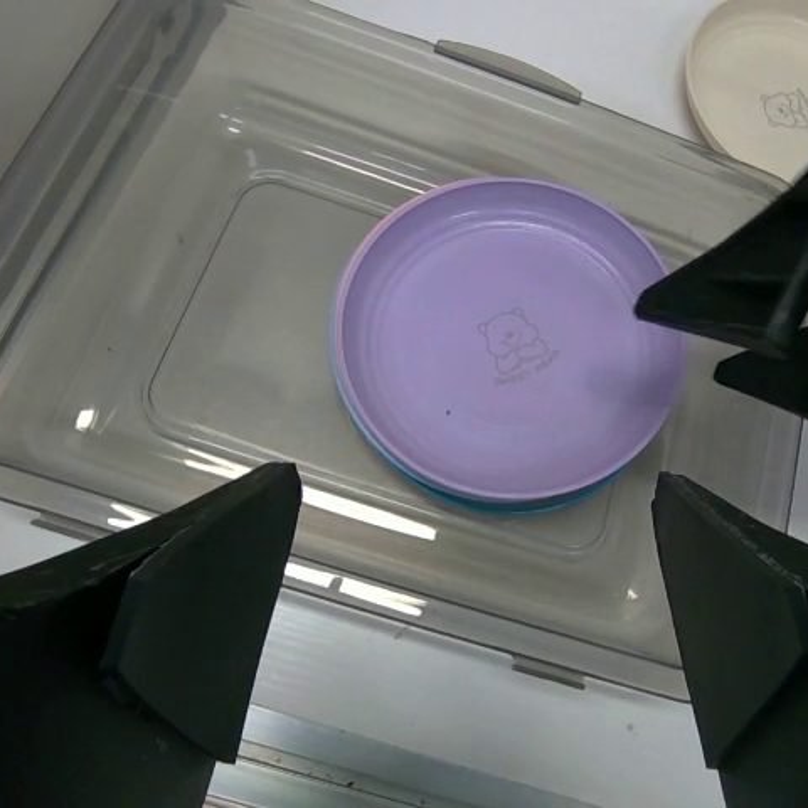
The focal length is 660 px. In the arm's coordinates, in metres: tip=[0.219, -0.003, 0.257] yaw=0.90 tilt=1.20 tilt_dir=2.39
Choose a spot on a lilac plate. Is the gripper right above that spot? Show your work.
Lilac plate: at (500, 369)
Where the gripper would land: (405, 566)
Error right in the image ≈ 0.047 m
Error up in the image ≈ 0.109 m
Image right, in the arm's axes = (cos(yaw), sin(yaw)) = (cos(0.90), sin(0.90)) = (0.622, 0.783)
Image up, in the arm's axes = (-sin(yaw), cos(yaw)) = (-0.783, 0.622)
Move = error right × image right + error up × image up = 0.047 × (0.622, 0.783) + 0.109 × (-0.783, 0.622) = (-0.056, 0.105) m
Target = tip + move = (0.219, -0.003) + (-0.056, 0.105) = (0.163, 0.102) m
Distance to move = √((-0.056)² + 0.105²) = 0.119 m
Lined up (within 0.02 m)? 0.119 ≥ 0.02, so no
